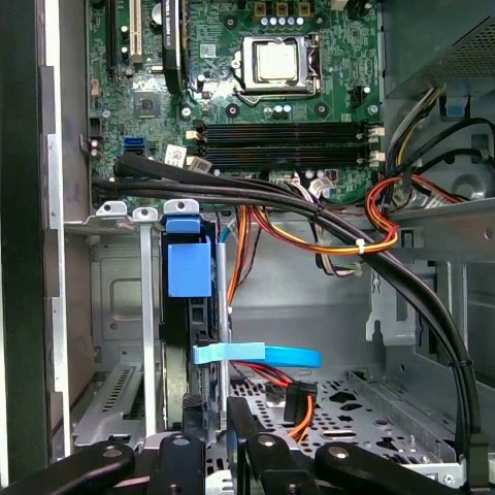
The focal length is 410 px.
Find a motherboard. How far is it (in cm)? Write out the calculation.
Pixel: (256, 88)
Edges: (89, 101), (378, 101)
Size in pixels = 378 − 89 = 289 px
Real size ≈ 24.3 cm
Distance = focal length × real size ÷ size in pixels = 410 × 24.3 ÷ 289 = 34.5 cm
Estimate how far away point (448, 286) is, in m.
0.257
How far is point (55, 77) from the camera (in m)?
0.189
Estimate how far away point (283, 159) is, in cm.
33.3
